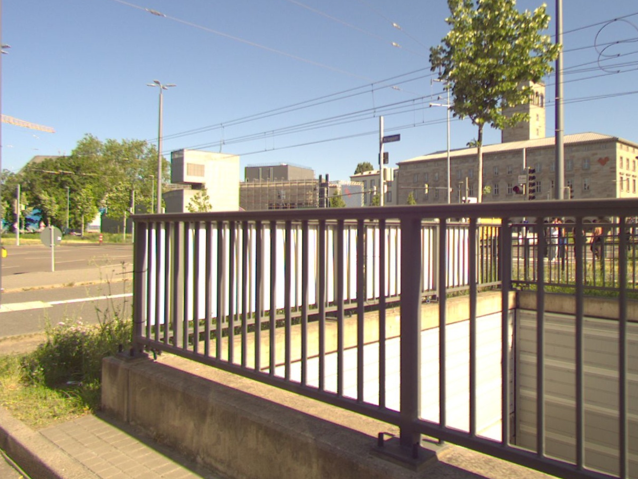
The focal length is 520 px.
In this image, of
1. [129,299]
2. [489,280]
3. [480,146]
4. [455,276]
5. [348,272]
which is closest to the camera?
[348,272]

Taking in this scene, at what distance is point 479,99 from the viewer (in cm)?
937

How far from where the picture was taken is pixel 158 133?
49612 mm

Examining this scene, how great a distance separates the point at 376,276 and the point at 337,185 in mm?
73621

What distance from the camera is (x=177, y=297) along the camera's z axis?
1052 cm

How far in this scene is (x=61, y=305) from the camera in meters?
9.74

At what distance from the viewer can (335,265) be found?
5.23m

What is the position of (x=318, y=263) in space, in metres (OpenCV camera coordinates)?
(0.01, 0.23, 5.16)

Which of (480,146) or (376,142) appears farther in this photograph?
(376,142)

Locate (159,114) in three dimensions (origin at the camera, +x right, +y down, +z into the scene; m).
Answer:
(-14.58, -11.27, 49.65)

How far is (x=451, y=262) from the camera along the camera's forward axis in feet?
22.3

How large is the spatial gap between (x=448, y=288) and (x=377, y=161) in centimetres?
966

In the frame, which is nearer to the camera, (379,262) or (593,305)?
(379,262)

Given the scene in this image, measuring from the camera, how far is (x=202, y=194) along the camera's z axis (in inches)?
2748

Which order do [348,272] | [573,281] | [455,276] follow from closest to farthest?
[348,272], [455,276], [573,281]

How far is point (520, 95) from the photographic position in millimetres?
9185

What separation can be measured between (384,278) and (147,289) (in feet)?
24.7

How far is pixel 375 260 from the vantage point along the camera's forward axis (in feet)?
18.6

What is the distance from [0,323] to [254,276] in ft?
21.3

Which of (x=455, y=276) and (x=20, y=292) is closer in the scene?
(x=455, y=276)

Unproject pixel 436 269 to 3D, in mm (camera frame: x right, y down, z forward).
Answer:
(1495, 368, 6514)

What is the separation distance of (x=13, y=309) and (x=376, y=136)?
396 inches

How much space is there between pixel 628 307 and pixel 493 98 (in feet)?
14.9
